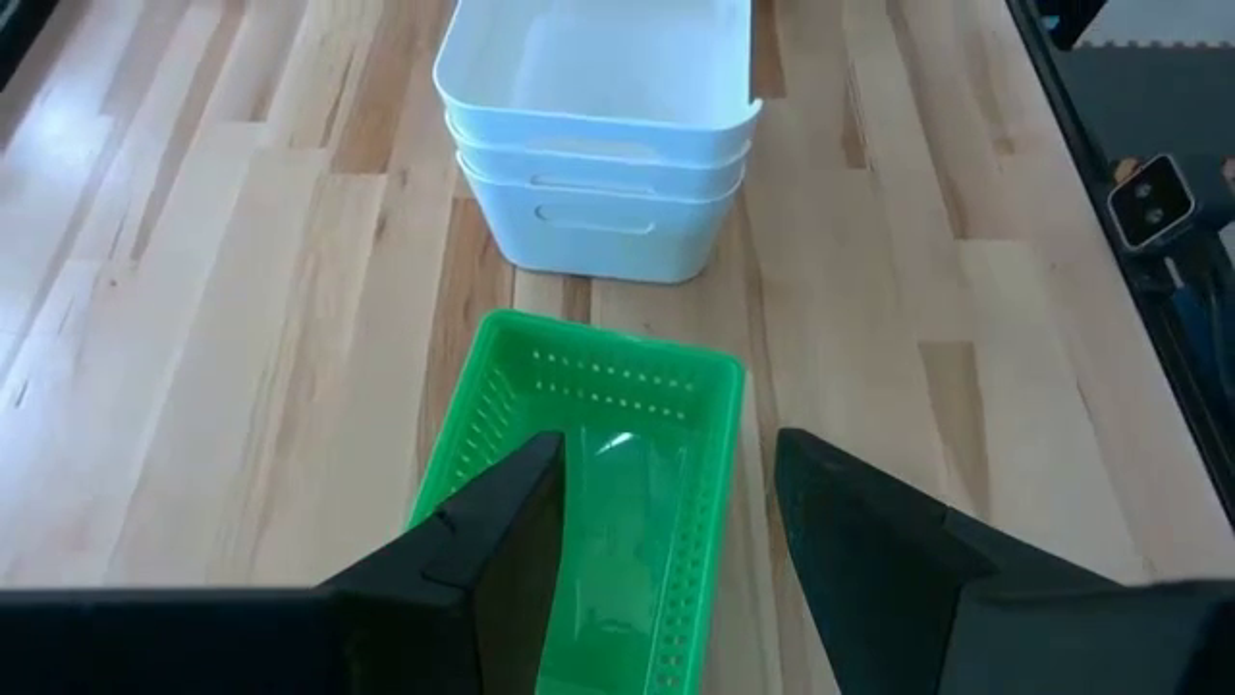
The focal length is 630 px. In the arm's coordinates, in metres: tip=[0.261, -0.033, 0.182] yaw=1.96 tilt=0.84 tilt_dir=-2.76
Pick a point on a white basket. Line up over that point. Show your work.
White basket: pixel (576, 232)
Spot straight below the gripper: (641, 599)
Offset right in the picture ≈ -0.033 m
Offset up in the picture ≈ 0.168 m
Picture right, in the arm's axes = (cos(yaw), sin(yaw)) = (cos(1.96), sin(1.96)) = (-0.379, 0.925)
Picture up, in the arm's axes = (-sin(yaw), cos(yaw)) = (-0.925, -0.379)
Move = offset right * picture right + offset up * picture up = -0.033 * (-0.379, 0.925) + 0.168 * (-0.925, -0.379) = (-0.143, -0.094) m
Target = tip + move = (0.261, -0.033) + (-0.143, -0.094) = (0.118, -0.127) m
Distance to move = sqrt((-0.143)^2 + (-0.094)^2) = 0.171 m
Lined up to begin with (within 0.02 m)? 0.171 >= 0.02, so no
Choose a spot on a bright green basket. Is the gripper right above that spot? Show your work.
Bright green basket: pixel (641, 396)
Spot straight below the gripper: (641, 599)
Offset right in the picture ≈ 0.000 m
Offset up in the picture ≈ 0.087 m
Picture right, in the arm's axes = (cos(yaw), sin(yaw)) = (cos(1.96), sin(1.96)) = (-0.379, 0.925)
Picture up, in the arm's axes = (-sin(yaw), cos(yaw)) = (-0.925, -0.379)
Move = offset right * picture right + offset up * picture up = 0.000 * (-0.379, 0.925) + 0.087 * (-0.925, -0.379) = (-0.080, -0.033) m
Target = tip + move = (0.261, -0.033) + (-0.080, -0.033) = (0.181, -0.066) m
Distance to move = sqrt((-0.080)^2 + (-0.033)^2) = 0.087 m
Lined up (within 0.02 m)? 0.087 >= 0.02, so no
